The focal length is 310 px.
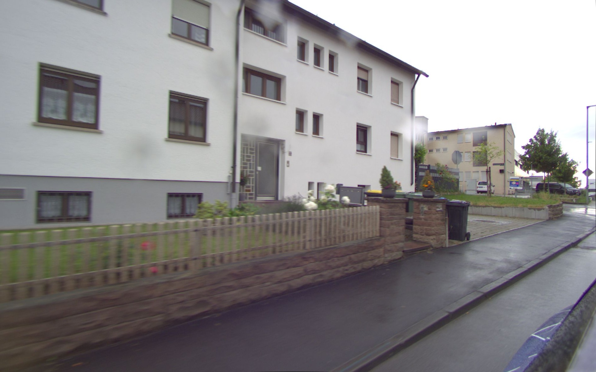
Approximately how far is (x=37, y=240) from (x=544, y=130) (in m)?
33.0

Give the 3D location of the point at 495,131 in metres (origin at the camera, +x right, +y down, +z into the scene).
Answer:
(33.89, -8.24, 51.82)

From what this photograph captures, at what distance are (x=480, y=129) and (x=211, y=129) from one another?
187 feet

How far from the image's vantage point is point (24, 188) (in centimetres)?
631

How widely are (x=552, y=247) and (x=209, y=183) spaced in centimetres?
851

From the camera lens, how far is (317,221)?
5155mm

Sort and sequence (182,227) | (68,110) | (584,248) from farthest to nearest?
(584,248) > (68,110) > (182,227)

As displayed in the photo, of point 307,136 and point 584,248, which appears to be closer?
point 584,248

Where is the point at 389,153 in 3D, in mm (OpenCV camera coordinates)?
(4682, -1389, 15181)

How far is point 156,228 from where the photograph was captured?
5.72m

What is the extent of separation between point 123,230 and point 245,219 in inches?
96.5

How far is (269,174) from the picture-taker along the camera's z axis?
36.6ft

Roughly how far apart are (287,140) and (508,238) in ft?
23.4

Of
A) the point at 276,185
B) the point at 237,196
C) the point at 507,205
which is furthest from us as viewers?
the point at 507,205

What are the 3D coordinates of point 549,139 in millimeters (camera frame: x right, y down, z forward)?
(21619, -3459, 26029)

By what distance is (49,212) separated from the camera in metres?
6.68

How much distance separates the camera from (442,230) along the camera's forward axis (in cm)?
645

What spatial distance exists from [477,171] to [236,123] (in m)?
55.4

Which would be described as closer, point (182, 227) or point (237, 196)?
point (182, 227)

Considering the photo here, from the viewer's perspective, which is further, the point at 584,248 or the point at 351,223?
the point at 584,248

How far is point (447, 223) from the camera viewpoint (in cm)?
662

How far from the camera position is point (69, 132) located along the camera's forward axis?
676 centimetres

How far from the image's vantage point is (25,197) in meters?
6.30
